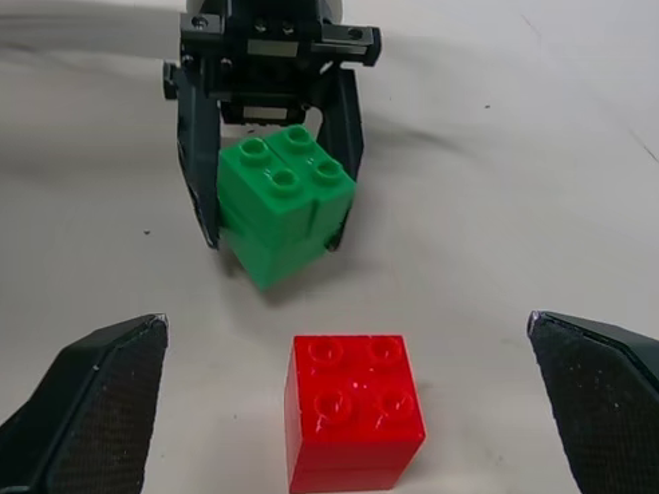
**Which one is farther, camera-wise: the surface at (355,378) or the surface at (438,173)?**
surface at (438,173)

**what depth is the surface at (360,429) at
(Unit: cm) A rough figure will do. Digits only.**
13

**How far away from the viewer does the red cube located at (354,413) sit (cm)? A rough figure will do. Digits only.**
13

